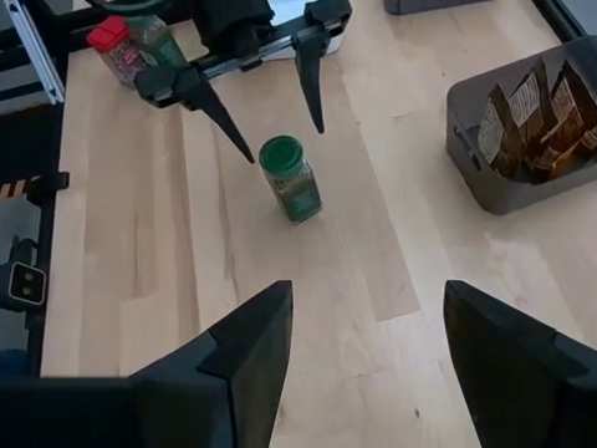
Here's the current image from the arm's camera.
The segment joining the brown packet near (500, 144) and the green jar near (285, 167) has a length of 20.9 cm.
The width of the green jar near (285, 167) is 4.1 cm.
